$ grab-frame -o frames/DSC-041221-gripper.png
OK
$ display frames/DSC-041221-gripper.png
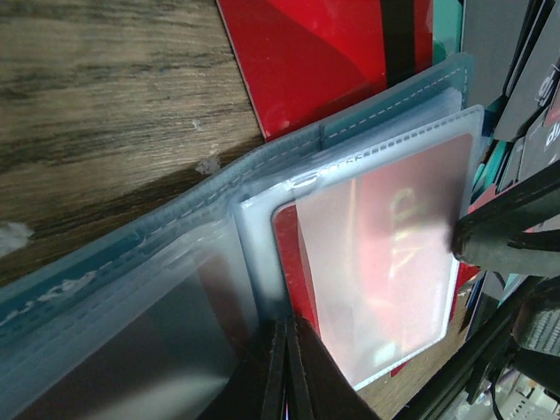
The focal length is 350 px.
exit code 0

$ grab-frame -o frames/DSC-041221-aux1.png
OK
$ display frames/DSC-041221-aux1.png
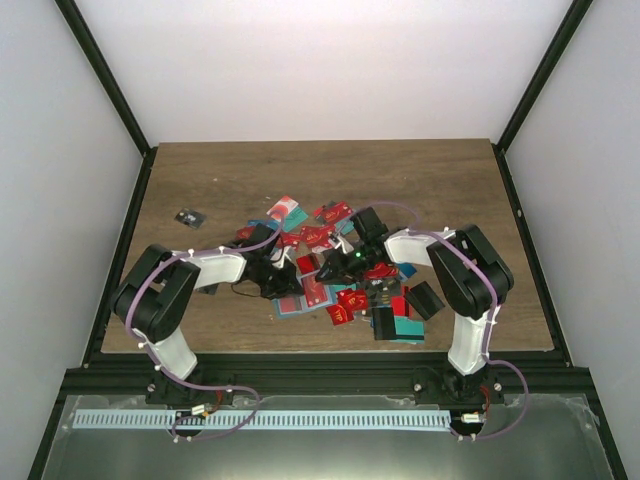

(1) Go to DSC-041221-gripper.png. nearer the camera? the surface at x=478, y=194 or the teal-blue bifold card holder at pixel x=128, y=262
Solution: Going with the teal-blue bifold card holder at pixel x=128, y=262.
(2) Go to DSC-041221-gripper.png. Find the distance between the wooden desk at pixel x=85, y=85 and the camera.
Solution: The wooden desk at pixel x=85, y=85 sits about 4.9 cm away.
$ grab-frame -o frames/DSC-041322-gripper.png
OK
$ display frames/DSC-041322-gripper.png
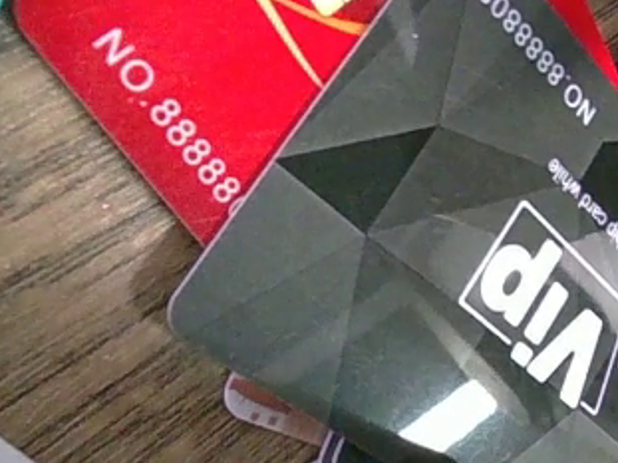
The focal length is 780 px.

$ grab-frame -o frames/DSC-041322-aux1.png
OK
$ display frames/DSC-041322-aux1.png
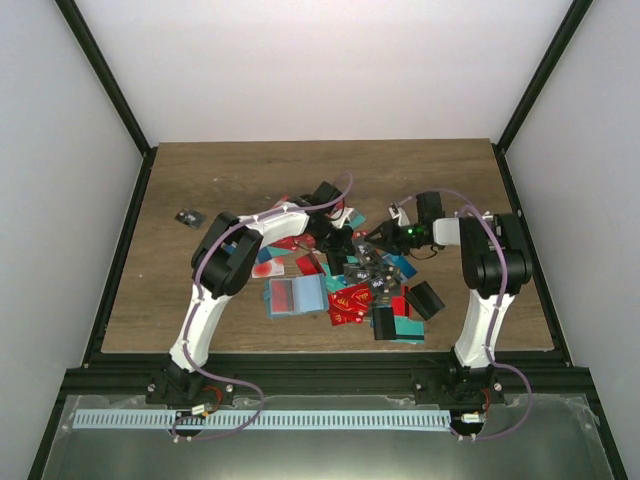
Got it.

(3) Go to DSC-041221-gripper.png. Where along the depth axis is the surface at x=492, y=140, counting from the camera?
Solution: About 14.6 cm.
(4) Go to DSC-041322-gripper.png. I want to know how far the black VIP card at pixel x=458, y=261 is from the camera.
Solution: Roughly 8.7 cm.
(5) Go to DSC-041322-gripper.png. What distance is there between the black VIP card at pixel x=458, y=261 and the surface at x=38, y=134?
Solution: Close to 4.4 cm.
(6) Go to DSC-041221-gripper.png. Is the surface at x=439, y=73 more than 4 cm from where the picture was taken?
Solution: Yep
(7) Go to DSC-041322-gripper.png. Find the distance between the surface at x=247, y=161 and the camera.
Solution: It's roughly 7.7 cm from the lens.
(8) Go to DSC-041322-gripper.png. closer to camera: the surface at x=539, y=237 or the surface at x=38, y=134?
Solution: It's the surface at x=38, y=134.
